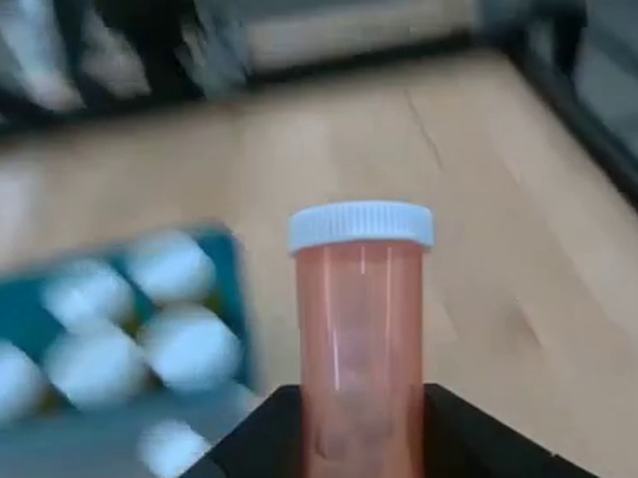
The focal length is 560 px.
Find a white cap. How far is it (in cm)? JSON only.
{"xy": [362, 227], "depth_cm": 9.1}
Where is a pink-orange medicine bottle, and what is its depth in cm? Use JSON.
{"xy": [359, 403], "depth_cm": 9.6}
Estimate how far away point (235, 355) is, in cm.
28.1
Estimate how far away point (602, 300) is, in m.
0.35
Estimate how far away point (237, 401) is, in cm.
27.2
